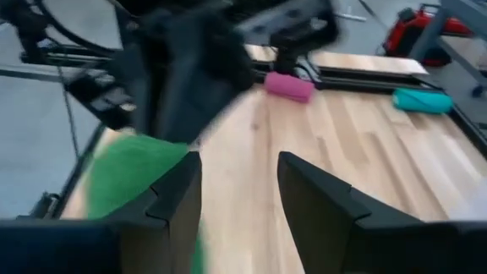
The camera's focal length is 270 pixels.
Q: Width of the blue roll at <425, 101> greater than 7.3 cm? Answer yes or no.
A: No.
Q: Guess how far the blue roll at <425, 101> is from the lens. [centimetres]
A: 59.5 cm.
